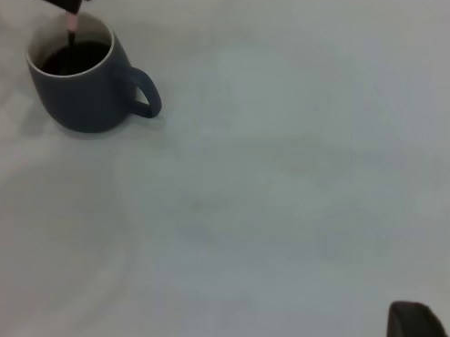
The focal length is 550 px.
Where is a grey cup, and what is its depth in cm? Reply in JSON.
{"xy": [87, 102], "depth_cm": 53.9}
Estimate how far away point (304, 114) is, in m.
0.60
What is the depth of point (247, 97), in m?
0.61
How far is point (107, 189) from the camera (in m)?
0.55
